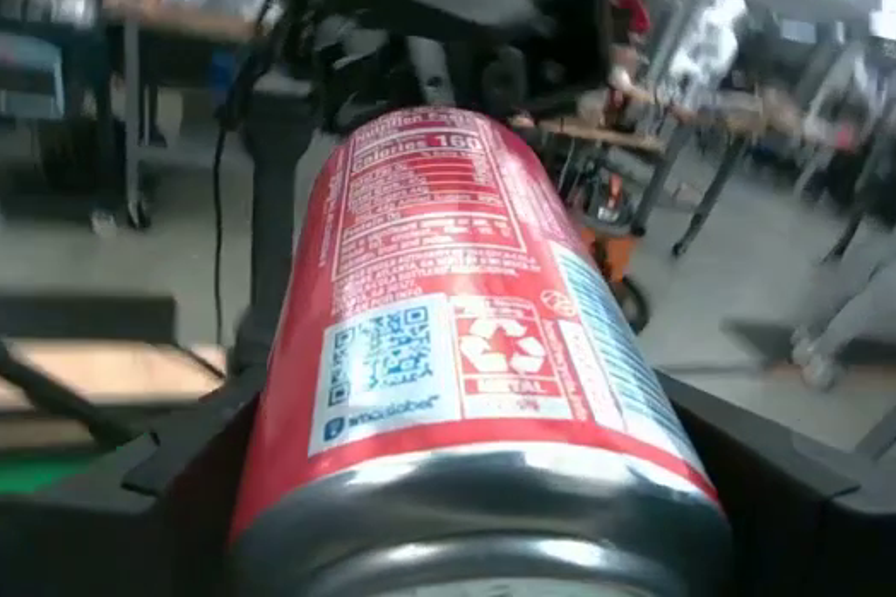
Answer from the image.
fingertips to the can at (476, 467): 2.0 inches
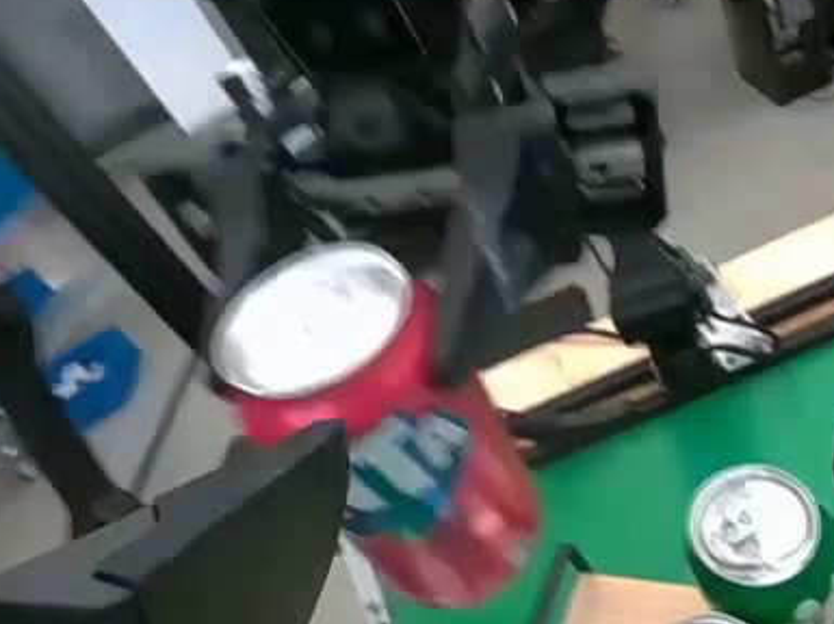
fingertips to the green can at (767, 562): 7.8 inches
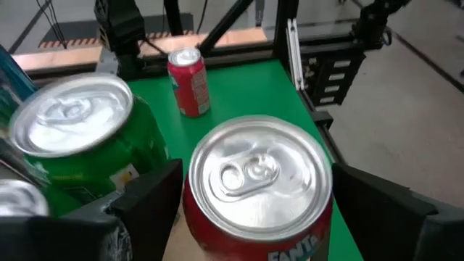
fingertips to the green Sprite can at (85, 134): 3.0 inches
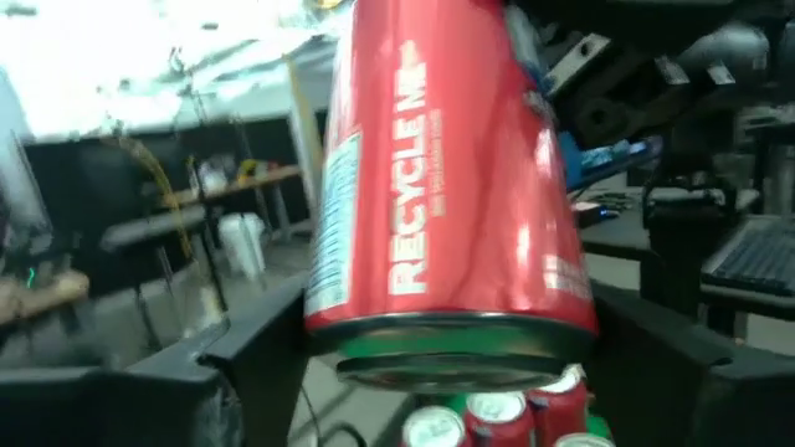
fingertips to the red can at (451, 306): 1.6 inches
